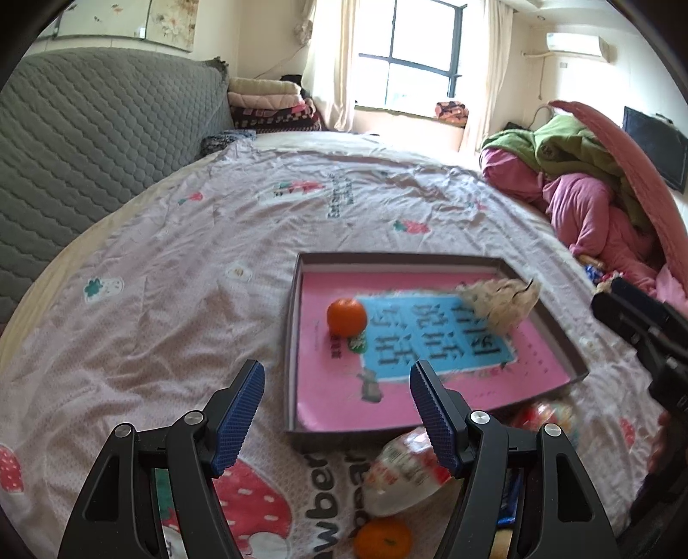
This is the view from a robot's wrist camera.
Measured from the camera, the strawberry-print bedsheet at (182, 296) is 27.0 cm away.
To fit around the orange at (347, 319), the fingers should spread 3.8 cm.
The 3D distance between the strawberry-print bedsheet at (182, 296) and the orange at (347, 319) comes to 19.2 cm.
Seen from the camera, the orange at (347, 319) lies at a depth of 24.3 cm.
